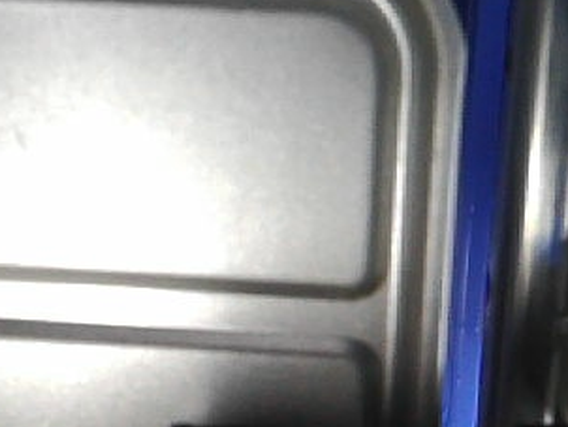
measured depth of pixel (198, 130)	4.5 in.
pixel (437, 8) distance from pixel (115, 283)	2.1 in.
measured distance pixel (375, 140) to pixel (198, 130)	0.9 in.
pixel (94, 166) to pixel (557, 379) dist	2.8 in.
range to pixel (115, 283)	4.8 in.
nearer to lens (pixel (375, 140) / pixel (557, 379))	Pixel (375, 140).
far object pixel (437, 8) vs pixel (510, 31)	Pixel (510, 31).
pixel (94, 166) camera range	4.7 in.
